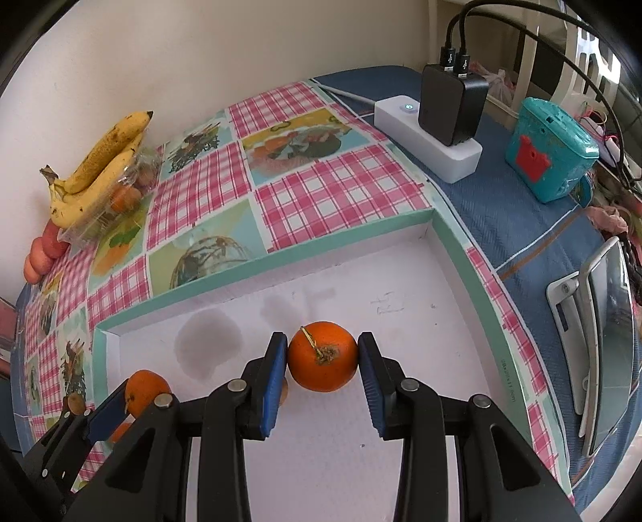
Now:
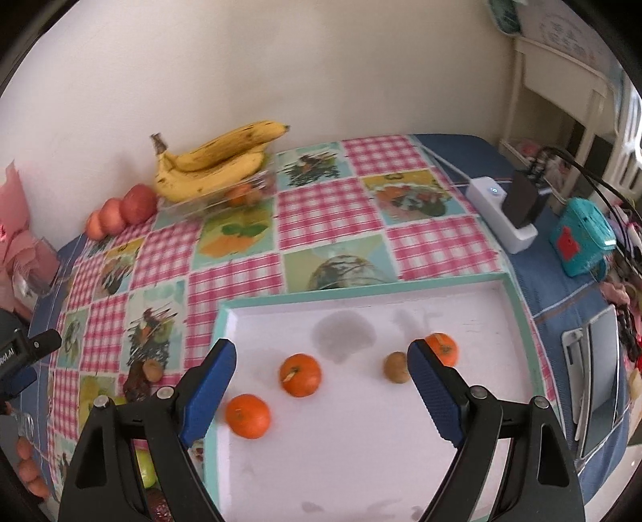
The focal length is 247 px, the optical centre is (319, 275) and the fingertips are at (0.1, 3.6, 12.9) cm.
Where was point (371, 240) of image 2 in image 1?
[236, 210]
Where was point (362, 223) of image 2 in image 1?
[228, 191]
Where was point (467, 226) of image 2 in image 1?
[372, 158]
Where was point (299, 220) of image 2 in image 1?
[167, 210]
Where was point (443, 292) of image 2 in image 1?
[336, 258]
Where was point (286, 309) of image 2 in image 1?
[149, 320]
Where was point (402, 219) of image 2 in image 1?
[277, 172]
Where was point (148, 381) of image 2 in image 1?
[75, 415]
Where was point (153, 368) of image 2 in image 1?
[74, 402]
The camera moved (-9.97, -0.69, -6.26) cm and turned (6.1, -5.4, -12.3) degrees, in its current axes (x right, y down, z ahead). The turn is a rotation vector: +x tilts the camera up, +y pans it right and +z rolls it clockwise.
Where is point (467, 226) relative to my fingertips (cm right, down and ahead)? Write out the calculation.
Same point in image 1: (372, 158)
Lens distortion: too large to triangulate
Depth by eye ~ 26.1 cm
Right of the camera ~ 18.3 cm
Down from the camera ~ -6.1 cm
From the fingertips = (right, down, depth) - fingertips = (18.3, -6.1, 26.1) - (0.1, 3.6, 12.9) = (18.2, -9.7, 13.2) cm
Between the fingers? no
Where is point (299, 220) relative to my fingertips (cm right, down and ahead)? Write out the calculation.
Same point in image 1: (167, 210)
Lens distortion: too large to triangulate
Depth by eye ~ 30.5 cm
Right of the camera ~ -2.6 cm
Down from the camera ~ -7.0 cm
From the fingertips = (right, down, depth) - fingertips = (-2.6, -7.0, 30.5) - (0.1, 3.6, 12.9) = (-2.7, -10.6, 17.6) cm
Between the fingers? no
